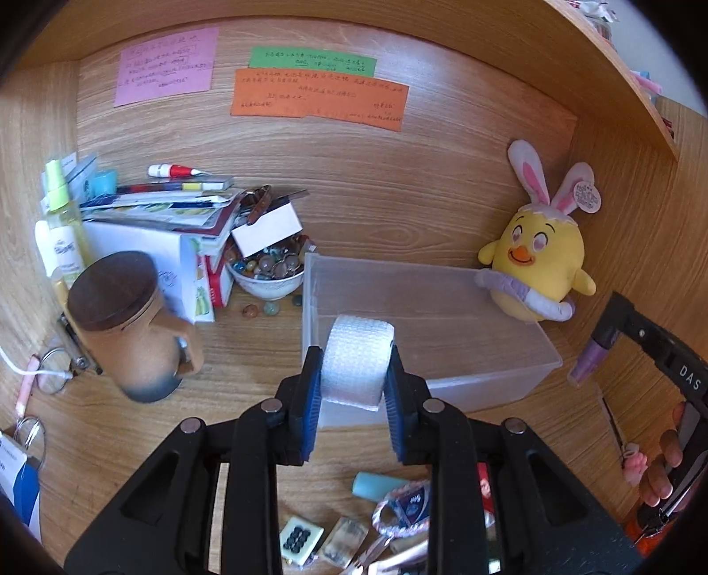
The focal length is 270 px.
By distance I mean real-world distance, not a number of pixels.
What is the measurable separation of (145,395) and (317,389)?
0.20 metres

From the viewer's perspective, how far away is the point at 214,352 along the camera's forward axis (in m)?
0.25

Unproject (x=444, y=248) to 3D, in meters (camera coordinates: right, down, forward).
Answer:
(0.150, -0.061, 0.427)

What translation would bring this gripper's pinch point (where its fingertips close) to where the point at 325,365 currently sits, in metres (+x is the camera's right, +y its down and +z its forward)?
(-0.011, -0.003, -0.024)

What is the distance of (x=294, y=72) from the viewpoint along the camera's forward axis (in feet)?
0.77

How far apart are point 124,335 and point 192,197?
0.487 feet

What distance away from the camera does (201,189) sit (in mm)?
253

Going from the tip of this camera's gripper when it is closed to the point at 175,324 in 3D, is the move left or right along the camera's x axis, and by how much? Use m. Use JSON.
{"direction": "left", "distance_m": 0.129}

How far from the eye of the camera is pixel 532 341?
26.2 cm

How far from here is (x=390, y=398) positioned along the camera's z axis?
0.287 ft

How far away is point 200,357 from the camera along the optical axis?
187 mm

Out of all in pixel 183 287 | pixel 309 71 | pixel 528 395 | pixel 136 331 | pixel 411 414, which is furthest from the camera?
pixel 528 395

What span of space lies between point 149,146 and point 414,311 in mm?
420

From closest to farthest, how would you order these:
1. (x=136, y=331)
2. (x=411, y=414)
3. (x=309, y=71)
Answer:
(x=411, y=414), (x=136, y=331), (x=309, y=71)

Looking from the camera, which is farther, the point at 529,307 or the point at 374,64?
the point at 529,307

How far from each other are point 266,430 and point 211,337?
0.25m

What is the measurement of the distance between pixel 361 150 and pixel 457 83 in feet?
0.54

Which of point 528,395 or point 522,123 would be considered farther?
point 522,123

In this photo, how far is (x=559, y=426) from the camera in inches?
8.90

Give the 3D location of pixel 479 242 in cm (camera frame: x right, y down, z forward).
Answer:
(21.7, -7.5, 43.1)

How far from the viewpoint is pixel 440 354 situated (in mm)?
305

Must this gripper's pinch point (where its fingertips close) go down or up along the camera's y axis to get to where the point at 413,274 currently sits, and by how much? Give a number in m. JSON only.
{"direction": "up", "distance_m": 0.048}

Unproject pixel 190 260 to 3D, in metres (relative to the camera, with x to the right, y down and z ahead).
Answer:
(-0.155, -0.024, 0.225)

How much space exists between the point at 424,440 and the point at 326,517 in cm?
16.1

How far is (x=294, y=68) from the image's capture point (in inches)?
9.11

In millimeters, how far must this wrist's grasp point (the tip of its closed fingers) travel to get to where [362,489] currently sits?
126

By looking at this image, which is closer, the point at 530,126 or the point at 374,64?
the point at 374,64
